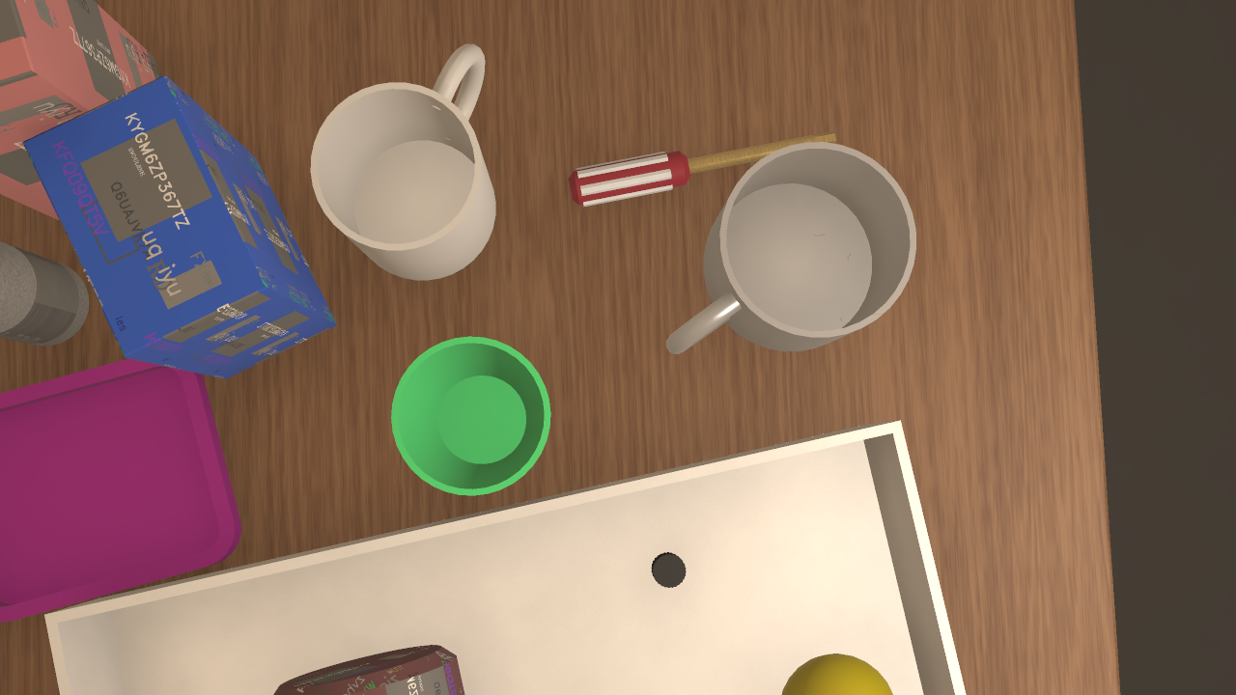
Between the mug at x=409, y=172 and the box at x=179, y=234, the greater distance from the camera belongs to the mug.
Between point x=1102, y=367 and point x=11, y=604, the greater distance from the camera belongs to point x=1102, y=367.
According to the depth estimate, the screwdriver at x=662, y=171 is seventy-three centimetres from the camera.
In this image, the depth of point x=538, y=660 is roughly seventy-two centimetres.
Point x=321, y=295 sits seventy-three centimetres from the camera.
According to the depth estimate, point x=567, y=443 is seventy-three centimetres from the camera.
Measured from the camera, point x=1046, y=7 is seventy-six centimetres away.
